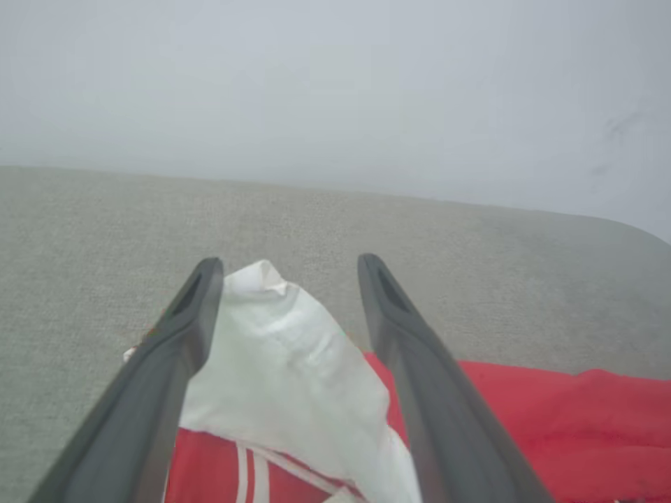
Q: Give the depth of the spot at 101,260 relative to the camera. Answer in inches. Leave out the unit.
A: 10.3
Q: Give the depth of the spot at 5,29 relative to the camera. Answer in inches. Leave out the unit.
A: 15.3
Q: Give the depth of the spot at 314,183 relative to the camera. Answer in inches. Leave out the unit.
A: 24.7
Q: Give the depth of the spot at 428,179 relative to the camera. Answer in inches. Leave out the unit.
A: 26.6
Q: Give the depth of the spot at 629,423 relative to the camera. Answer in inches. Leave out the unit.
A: 9.4
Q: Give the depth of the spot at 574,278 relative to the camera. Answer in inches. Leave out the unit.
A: 15.2
